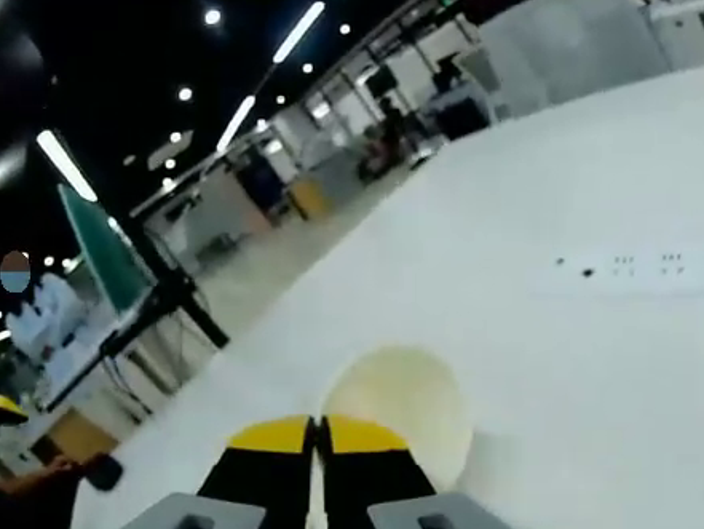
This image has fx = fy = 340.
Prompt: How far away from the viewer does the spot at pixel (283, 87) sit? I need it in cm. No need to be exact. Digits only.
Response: 535

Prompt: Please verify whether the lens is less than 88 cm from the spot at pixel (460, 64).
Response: no

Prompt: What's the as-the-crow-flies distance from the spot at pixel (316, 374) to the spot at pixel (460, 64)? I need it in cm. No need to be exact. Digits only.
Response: 202

